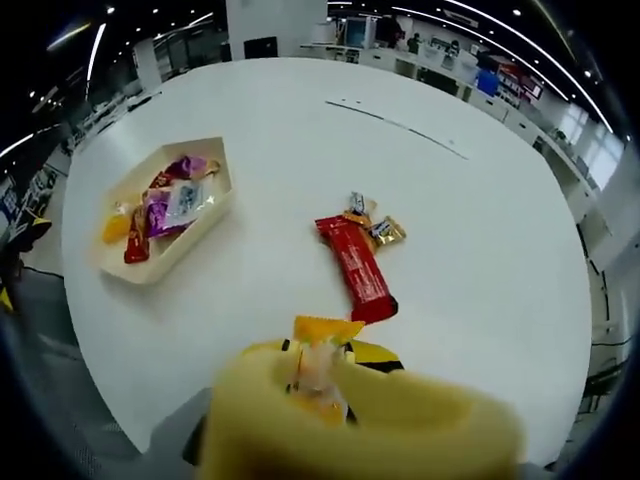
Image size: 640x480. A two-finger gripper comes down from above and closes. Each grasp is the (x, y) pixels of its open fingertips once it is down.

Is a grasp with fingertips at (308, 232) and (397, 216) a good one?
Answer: Yes

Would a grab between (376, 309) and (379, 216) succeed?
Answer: No

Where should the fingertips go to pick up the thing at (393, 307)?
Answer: [[332, 279], [415, 238]]

